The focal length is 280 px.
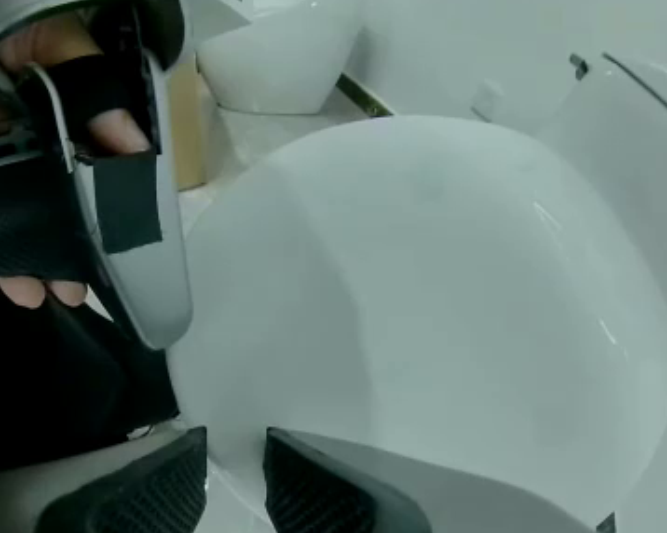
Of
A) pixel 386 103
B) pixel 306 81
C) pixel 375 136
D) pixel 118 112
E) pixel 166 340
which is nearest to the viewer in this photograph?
pixel 118 112

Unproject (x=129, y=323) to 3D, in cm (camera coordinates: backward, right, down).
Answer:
(-8.3, -7.4, 2.0)

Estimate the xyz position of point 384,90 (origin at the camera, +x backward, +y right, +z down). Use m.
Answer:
(-1.187, 0.258, -0.758)

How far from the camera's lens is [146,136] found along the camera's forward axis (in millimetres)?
70

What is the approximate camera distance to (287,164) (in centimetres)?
17.4

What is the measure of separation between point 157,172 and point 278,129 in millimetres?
1153

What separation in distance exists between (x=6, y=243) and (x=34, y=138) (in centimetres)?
4.4

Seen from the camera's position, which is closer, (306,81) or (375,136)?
(375,136)

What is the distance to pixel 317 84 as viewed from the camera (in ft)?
3.544

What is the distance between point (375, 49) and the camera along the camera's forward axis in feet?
3.777

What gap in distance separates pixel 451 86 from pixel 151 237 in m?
1.097

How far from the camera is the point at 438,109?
96.4cm

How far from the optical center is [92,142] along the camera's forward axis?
60 millimetres

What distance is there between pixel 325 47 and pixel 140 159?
1179 millimetres

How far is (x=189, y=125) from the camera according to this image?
62.4 cm

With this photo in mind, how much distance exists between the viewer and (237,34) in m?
0.825

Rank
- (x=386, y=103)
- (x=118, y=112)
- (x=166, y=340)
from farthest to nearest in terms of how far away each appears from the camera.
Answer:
(x=386, y=103)
(x=166, y=340)
(x=118, y=112)

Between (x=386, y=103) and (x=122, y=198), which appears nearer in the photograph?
(x=122, y=198)

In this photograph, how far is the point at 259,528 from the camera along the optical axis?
362 mm

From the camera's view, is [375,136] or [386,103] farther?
[386,103]

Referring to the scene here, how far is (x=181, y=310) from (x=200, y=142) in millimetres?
747

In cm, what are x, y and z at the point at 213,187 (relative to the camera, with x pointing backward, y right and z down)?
(-79.4, -35.3, -25.2)

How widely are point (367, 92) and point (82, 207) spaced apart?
1.479 metres
